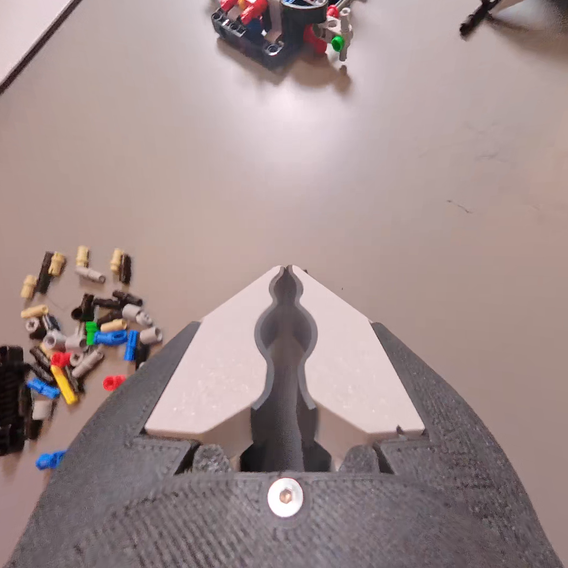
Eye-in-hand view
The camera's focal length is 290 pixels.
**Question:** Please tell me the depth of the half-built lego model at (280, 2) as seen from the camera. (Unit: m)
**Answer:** About 0.168 meters

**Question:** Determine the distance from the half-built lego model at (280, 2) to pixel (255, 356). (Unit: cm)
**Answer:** About 19.4 centimeters

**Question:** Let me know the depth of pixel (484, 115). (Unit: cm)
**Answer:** About 16.3 centimeters

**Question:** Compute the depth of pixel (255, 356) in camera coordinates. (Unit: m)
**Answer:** About 0.083 meters

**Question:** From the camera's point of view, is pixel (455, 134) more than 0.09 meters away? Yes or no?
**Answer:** Yes

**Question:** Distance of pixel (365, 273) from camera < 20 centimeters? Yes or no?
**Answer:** Yes

